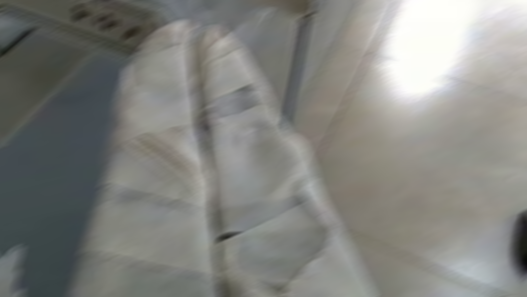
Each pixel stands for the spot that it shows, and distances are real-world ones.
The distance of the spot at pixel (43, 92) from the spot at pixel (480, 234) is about 1042mm.
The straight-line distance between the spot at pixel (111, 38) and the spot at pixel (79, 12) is 25mm.
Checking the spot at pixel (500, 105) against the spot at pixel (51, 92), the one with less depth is the spot at pixel (51, 92).
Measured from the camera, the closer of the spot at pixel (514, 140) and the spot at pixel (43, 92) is the spot at pixel (43, 92).
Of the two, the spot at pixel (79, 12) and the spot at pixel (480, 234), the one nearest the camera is the spot at pixel (79, 12).
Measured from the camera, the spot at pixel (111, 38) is 369mm away.
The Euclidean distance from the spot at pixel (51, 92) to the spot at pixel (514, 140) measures 1204mm.
